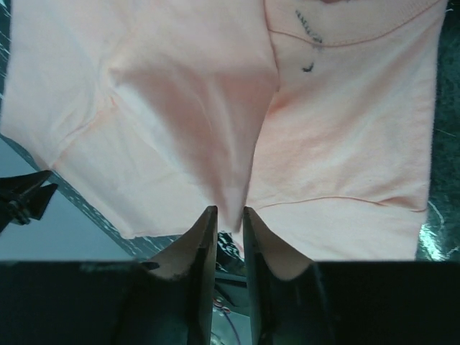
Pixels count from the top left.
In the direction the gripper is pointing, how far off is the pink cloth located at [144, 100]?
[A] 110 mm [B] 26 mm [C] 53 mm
A
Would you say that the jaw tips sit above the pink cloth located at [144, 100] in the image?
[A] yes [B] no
B
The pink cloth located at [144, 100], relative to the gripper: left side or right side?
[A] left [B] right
A
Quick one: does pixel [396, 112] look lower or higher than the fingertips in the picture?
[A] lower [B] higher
B
